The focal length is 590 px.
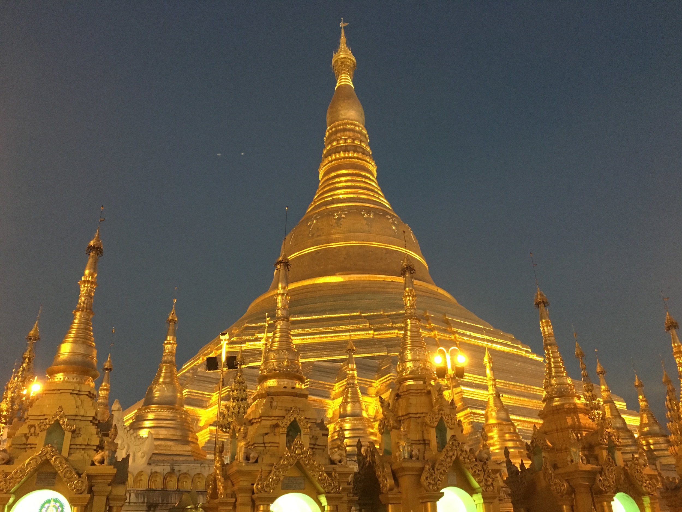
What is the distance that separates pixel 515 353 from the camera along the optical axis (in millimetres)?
30969

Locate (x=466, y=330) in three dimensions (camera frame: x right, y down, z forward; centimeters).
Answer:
(639, 379, 3011)

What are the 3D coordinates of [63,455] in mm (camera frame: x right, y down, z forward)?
(-4228, 3032, 9023)

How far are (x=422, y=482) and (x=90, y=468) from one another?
5034 mm

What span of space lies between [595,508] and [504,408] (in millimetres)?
9091

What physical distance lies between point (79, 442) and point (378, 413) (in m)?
12.3

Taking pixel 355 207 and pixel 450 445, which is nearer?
pixel 450 445

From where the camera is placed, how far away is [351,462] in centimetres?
1630

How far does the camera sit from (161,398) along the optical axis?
20.0 meters

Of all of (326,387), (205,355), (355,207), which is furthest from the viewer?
(355,207)

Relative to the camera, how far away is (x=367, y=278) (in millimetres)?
33906

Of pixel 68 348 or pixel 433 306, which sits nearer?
pixel 68 348

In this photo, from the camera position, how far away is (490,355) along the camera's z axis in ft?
88.4

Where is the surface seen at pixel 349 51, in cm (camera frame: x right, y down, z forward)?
(74, -1751, 5078)

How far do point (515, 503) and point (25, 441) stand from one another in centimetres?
872

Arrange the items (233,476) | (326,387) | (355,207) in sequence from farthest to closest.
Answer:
(355,207), (326,387), (233,476)

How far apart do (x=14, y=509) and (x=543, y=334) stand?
1064 cm

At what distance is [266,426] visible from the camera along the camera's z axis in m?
9.38

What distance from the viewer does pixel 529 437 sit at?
2248 centimetres

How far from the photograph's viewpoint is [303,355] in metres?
27.0

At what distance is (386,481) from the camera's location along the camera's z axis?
904cm

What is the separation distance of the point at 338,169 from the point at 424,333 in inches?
681
